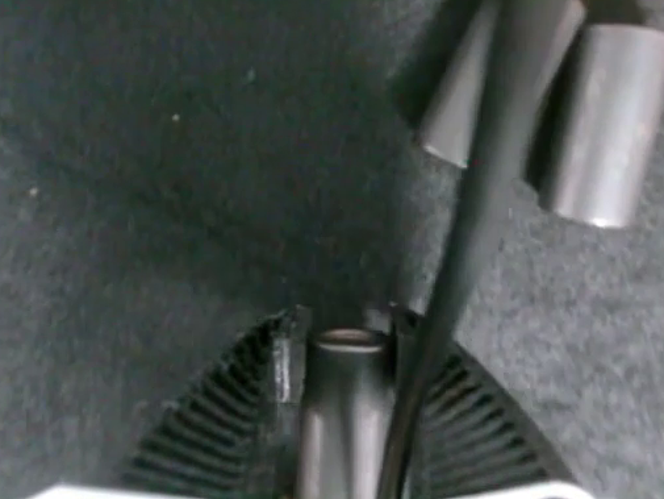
[INFO] deeper of the dark sleeve located at x=339, y=432 and the point at x=193, y=58: the point at x=193, y=58
[INFO] depth reading for the loose sleeve located at x=604, y=121: 5 in
[INFO] distance from camera to the point at x=241, y=425: 4 in
[INFO] depth at the point at x=166, y=200: 6 in
[INFO] distance camera to the point at x=378, y=26: 5 in
[INFO] the point at x=376, y=45 depth estimate: 6 in
[INFO] Distance (the dark sleeve located at x=339, y=432, the loose sleeve located at x=604, y=121): 3 in
[INFO] further back: the point at x=175, y=7 or the point at x=280, y=331: the point at x=175, y=7
